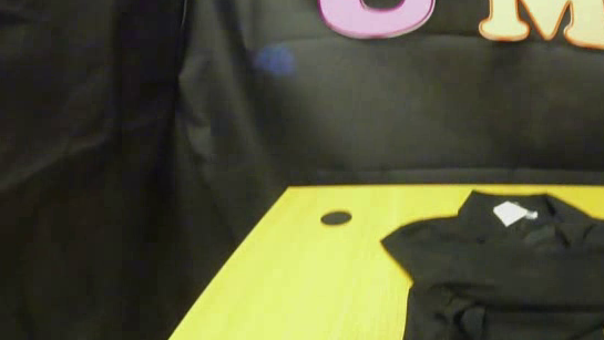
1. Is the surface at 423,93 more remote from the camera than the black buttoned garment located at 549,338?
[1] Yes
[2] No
1
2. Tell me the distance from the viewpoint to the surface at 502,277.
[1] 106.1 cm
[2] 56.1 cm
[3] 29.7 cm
3
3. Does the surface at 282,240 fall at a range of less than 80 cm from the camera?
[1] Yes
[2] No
1
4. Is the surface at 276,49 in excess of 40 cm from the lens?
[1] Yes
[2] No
1
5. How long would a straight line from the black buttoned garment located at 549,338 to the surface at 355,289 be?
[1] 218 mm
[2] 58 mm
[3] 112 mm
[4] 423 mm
1
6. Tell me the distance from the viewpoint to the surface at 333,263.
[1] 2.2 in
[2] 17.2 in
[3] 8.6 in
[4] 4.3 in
2
